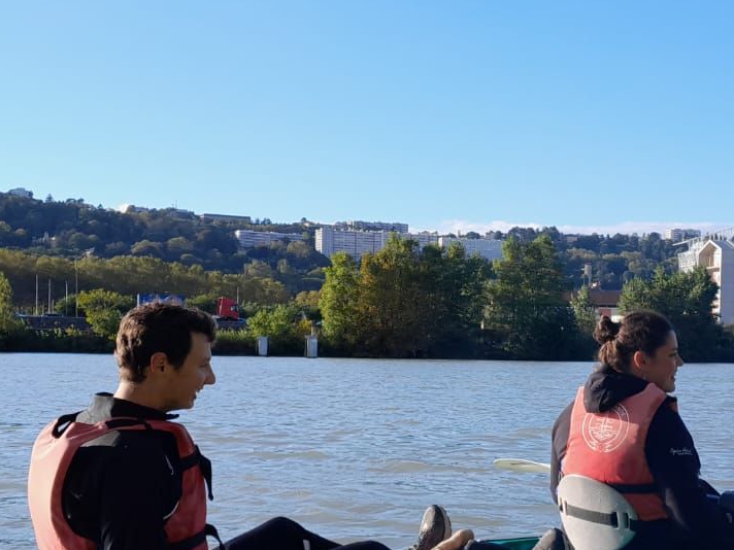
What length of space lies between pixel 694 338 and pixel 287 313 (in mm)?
26428

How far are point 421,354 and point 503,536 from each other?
2547 inches

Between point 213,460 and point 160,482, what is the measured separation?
1097 cm

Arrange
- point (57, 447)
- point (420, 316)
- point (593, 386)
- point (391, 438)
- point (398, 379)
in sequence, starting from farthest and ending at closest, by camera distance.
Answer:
point (420, 316) > point (398, 379) > point (391, 438) > point (593, 386) > point (57, 447)

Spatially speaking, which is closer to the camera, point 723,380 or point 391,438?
point 391,438

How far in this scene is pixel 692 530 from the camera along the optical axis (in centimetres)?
615

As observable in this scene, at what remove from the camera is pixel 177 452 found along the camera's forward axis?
14.9 feet

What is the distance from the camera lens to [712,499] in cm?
689

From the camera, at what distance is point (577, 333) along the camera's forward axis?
242 ft

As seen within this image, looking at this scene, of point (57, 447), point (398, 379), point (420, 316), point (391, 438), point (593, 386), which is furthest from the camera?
point (420, 316)

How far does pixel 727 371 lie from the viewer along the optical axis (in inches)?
2301

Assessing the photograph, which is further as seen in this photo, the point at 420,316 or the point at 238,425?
the point at 420,316

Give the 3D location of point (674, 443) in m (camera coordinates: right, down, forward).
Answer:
(1.60, 0.87, 6.06)

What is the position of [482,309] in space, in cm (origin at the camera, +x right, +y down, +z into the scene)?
(750, 224, 7688)

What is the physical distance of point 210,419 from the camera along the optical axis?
856 inches

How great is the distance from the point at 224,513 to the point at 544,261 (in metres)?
68.3

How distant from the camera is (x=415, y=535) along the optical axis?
31.9ft

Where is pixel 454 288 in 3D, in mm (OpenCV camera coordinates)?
(5451, 896, 74482)

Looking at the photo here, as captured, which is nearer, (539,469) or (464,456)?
(539,469)

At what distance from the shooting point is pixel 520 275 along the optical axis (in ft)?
254

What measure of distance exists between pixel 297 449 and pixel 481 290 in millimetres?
61090

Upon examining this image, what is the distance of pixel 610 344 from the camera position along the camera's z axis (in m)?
6.24

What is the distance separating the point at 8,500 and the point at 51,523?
273 inches
